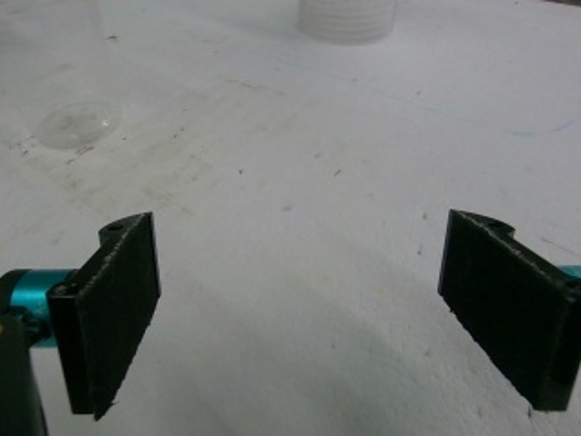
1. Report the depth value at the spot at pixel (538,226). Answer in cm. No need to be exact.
16
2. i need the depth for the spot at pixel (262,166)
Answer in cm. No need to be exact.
18
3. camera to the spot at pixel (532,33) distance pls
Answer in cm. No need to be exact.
29
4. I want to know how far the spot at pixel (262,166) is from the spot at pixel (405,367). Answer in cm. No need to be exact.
11
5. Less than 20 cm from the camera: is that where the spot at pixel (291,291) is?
Yes
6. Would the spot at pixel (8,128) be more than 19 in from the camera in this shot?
No
